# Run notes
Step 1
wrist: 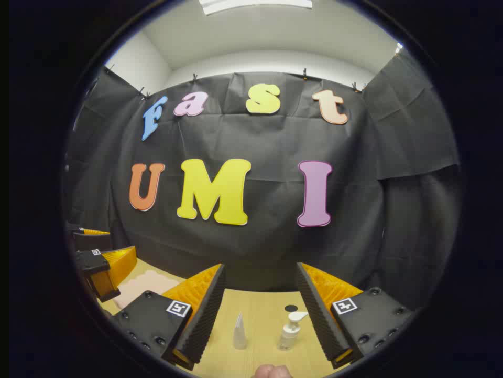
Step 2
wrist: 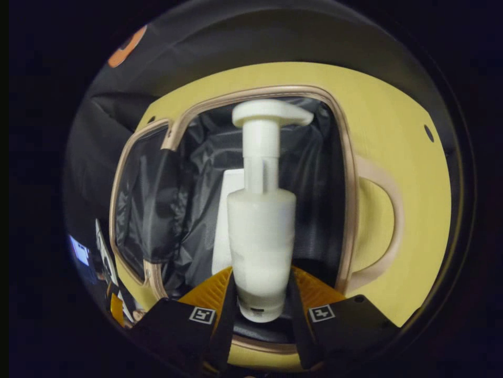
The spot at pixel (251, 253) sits 9.1 cm from the camera.
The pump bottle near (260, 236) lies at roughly 8.9 cm from the camera.
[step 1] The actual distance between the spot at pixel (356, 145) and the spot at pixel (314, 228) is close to 58.6 cm.
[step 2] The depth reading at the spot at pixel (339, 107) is 14.9 cm.
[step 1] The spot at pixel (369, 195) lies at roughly 76.5 cm from the camera.
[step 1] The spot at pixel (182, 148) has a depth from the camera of 91.9 cm.
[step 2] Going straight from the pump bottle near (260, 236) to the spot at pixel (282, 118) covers 7.5 cm.
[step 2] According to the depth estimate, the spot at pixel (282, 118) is 8.8 cm from the camera.
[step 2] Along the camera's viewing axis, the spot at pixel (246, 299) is 10.0 cm out.
